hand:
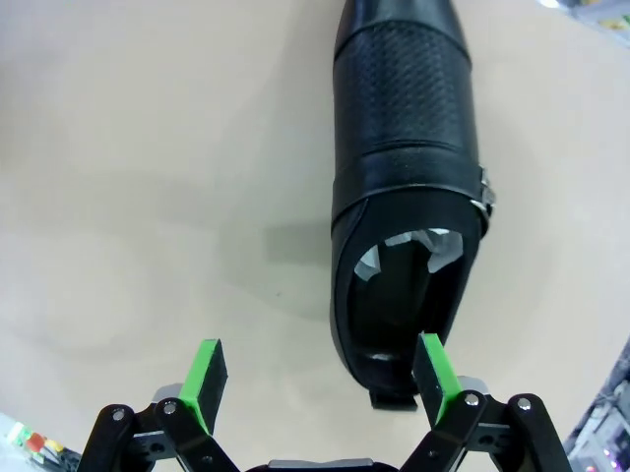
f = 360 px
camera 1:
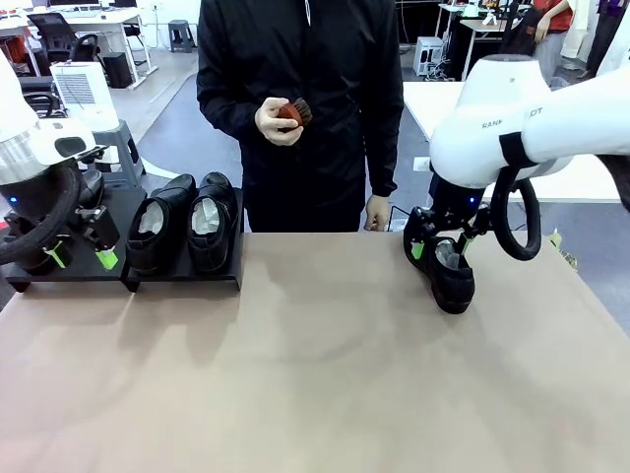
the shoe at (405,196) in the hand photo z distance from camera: 0.145 meters
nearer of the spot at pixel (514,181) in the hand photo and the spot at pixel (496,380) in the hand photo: The spot at pixel (514,181) in the hand photo
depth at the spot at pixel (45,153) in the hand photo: 0.233 meters
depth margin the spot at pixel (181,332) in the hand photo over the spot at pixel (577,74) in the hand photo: 0.086 meters
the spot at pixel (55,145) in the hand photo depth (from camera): 0.231 meters
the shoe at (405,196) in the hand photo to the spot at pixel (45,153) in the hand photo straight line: 0.283 meters
